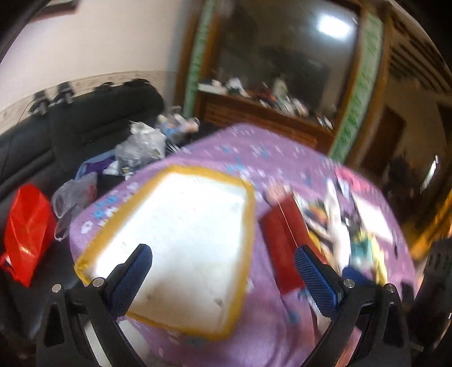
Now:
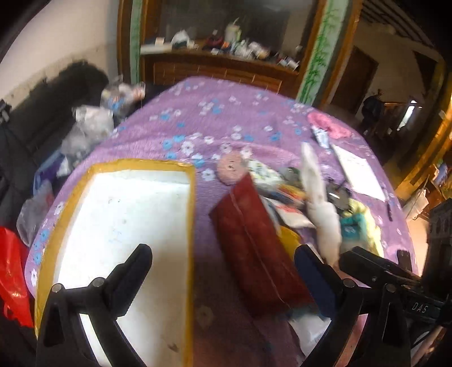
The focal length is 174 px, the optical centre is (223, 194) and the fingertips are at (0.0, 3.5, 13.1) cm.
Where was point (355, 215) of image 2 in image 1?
[363, 239]
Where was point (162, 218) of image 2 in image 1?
[223, 213]
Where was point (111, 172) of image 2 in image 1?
[184, 174]
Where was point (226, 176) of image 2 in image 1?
[272, 197]
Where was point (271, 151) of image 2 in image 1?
[304, 190]
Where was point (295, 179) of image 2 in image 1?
[320, 206]
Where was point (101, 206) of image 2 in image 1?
[173, 195]
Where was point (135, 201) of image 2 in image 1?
[202, 198]
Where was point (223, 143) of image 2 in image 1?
[270, 177]
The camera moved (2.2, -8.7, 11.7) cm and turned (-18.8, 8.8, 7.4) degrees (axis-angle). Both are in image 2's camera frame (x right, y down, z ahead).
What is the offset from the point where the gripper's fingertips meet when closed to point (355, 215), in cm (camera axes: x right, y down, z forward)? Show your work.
Same point in image 1: (363, 239)
Lens distortion: too large to triangulate
Depth by eye ≈ 23.5 cm
Right of the camera ≈ 22.8 cm
Down from the camera ≈ 3.5 cm
Offset = (right, down, depth) - fingertips = (22.8, 3.5, 23.5) - (0.0, 3.5, 13.1) = (22.8, 0.0, 10.4) cm
Between the fingers? no
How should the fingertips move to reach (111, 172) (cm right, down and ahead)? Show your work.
Same point in image 1: (184, 174)
Lens distortion: too large to triangulate
Depth by eye ≈ 24.1 cm
Right of the camera ≈ -18.3 cm
Down from the camera ≈ -3.6 cm
Offset = (right, down, depth) - fingertips = (-18.3, -3.6, 24.1) - (0.0, 3.5, 13.1) = (-18.3, -7.1, 11.0) cm
Between the fingers? no
